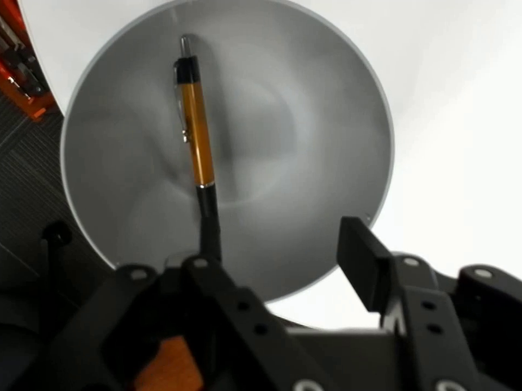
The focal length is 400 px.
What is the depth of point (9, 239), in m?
1.14
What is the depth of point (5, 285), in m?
1.20
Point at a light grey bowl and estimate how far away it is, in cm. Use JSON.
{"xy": [300, 123], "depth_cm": 25.1}
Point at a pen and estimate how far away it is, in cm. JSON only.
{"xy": [187, 69], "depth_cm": 22.3}
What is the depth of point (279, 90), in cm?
24.6
